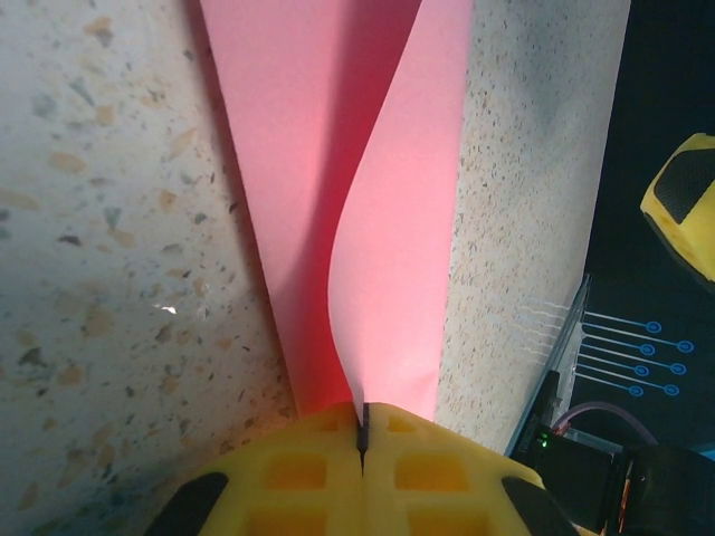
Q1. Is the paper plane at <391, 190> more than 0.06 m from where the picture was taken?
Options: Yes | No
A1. Yes

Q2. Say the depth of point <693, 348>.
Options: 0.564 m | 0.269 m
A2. 0.564 m

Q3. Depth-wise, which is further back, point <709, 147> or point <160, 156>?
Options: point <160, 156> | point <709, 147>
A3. point <709, 147>

